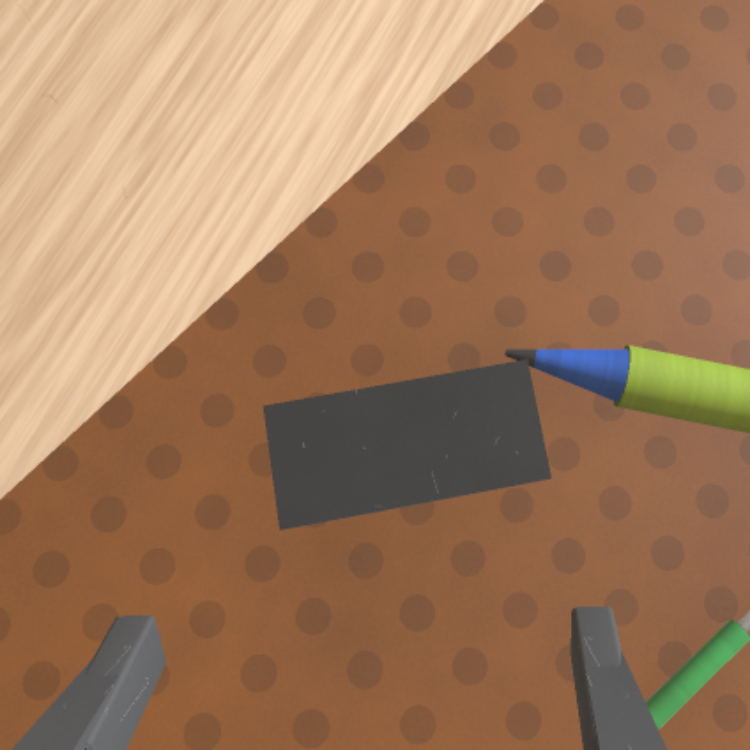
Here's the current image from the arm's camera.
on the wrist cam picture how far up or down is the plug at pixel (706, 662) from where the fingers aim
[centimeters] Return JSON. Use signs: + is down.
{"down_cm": 6.1}
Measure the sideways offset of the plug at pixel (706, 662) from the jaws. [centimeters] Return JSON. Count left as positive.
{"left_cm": -7.9}
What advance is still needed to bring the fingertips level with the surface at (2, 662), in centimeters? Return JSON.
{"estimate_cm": 4.9}
